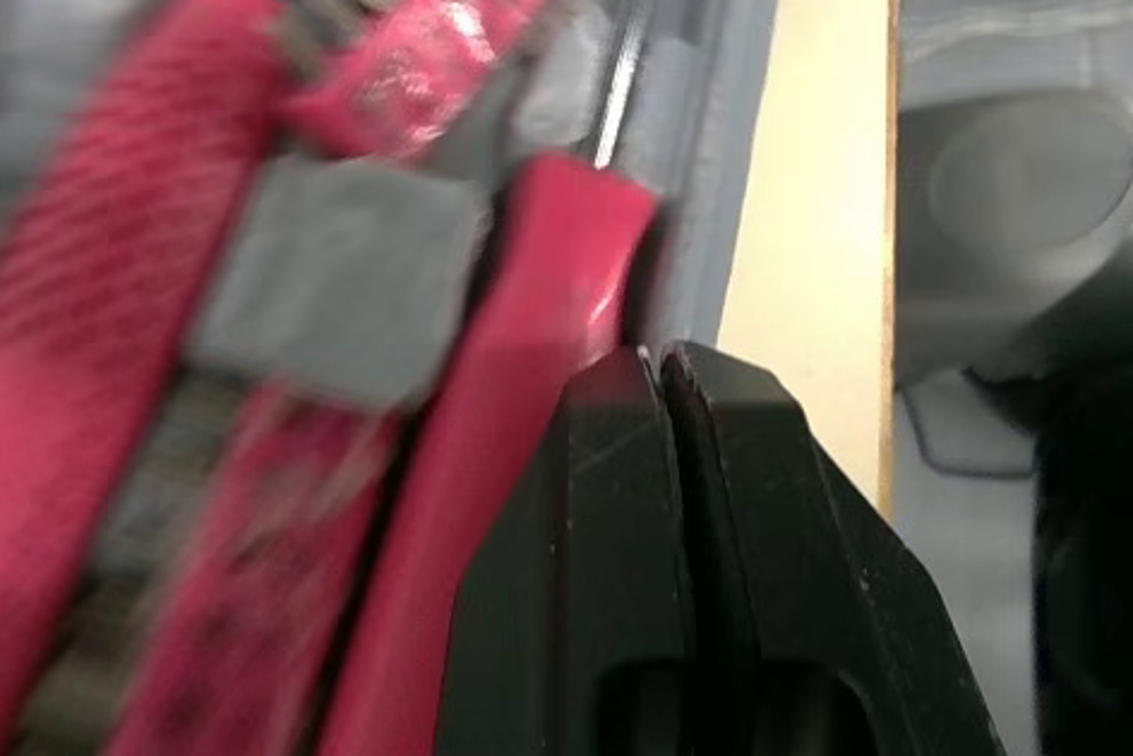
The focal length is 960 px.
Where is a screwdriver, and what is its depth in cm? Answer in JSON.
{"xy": [577, 219], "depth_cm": 12.2}
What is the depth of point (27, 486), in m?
0.091
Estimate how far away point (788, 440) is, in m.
0.071
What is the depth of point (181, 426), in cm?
10.5
